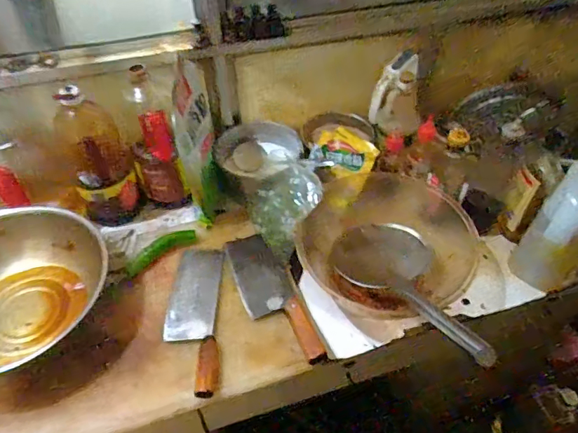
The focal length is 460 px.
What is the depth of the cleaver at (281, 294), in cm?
76.9
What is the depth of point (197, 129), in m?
0.821
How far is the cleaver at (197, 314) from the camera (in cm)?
75.2
